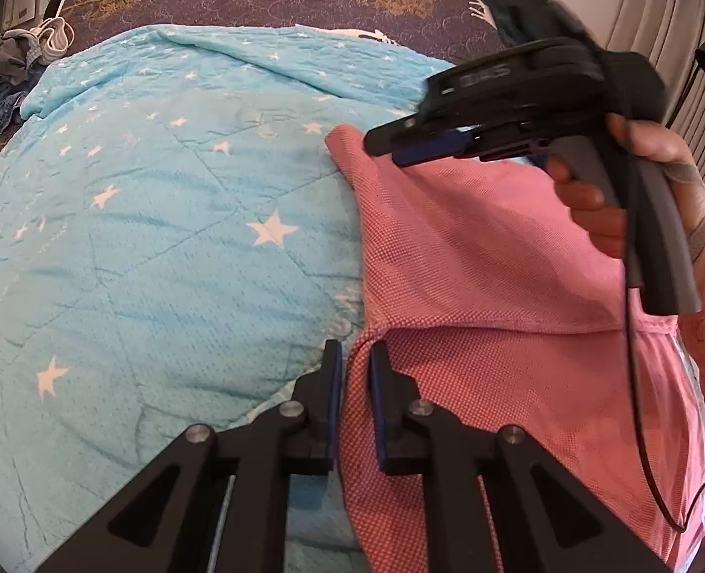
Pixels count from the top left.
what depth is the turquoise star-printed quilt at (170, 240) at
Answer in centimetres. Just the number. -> 14.4
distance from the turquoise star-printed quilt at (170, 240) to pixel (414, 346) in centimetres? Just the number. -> 13.7
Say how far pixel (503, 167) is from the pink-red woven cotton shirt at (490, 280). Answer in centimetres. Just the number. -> 18.9
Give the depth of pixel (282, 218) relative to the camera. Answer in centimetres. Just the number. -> 17.1
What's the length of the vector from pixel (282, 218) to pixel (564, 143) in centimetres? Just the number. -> 16.5
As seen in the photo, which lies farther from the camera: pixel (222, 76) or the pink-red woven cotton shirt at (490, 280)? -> pixel (222, 76)
